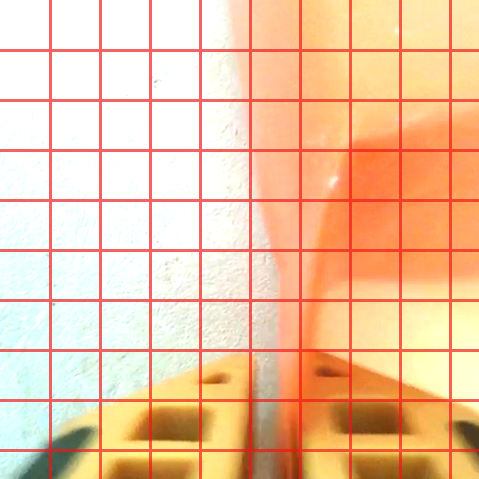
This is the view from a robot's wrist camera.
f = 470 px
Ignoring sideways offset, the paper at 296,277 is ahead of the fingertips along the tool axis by 19 mm.
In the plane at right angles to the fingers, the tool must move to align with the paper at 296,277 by 6 mm right and 9 mm up.
